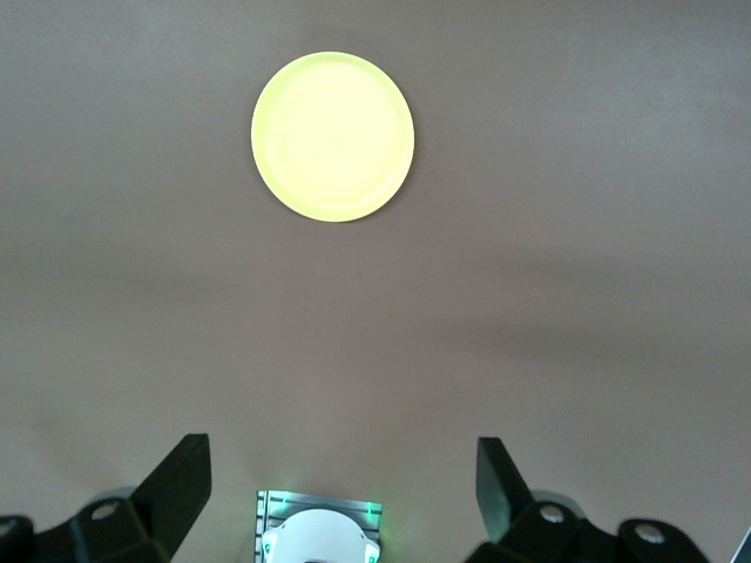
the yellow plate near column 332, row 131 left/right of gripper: left
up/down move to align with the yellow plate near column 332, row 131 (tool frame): up: 191 mm
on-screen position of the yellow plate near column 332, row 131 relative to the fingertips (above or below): above
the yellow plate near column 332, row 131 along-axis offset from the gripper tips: 384 mm
